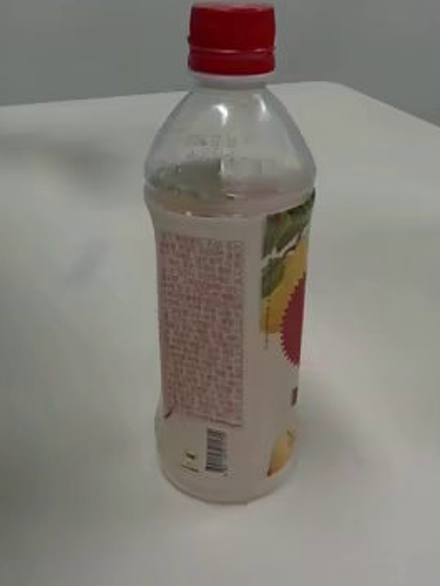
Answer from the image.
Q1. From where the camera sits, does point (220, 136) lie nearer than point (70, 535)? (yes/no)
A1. yes

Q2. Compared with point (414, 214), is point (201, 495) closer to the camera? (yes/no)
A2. yes

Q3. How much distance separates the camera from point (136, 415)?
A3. Approximately 35.0 centimetres.

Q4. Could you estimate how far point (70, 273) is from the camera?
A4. Approximately 48.9 centimetres.

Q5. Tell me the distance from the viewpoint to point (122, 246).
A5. It's 52.7 centimetres away.

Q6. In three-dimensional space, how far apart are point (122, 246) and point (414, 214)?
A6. roughly 26.5 centimetres

